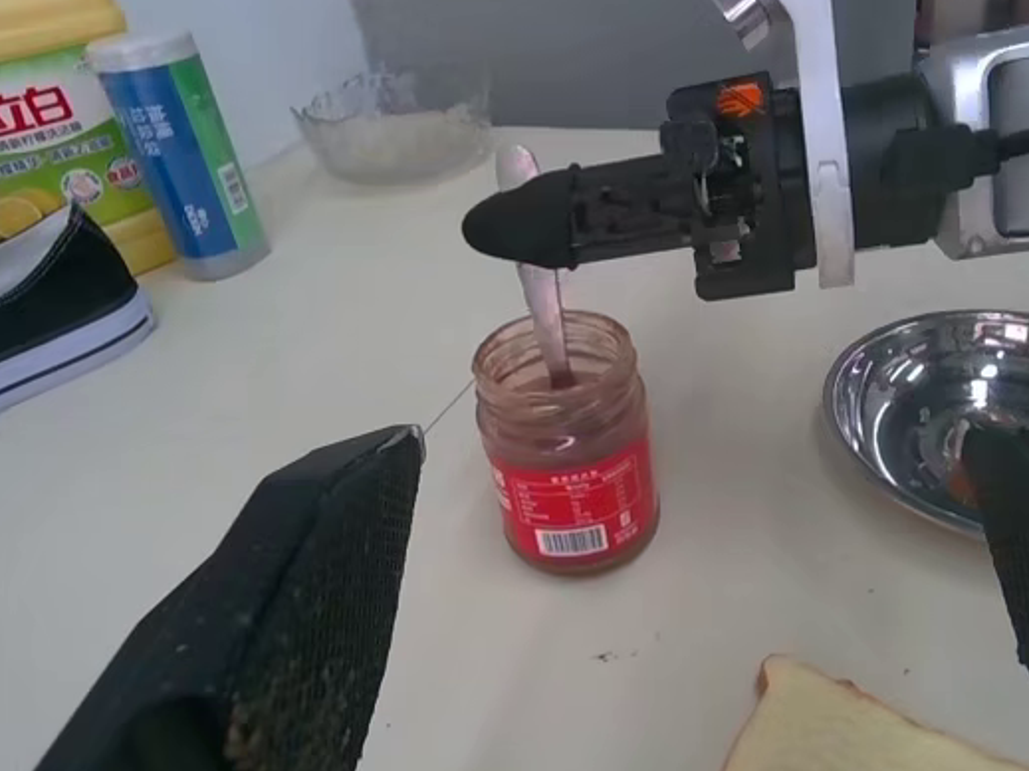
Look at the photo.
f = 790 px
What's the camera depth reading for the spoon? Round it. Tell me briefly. The estimated depth of the spoon from the camera is 9 inches.
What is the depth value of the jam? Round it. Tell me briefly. The jam sits 9 inches from the camera.
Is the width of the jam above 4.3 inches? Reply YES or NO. NO.
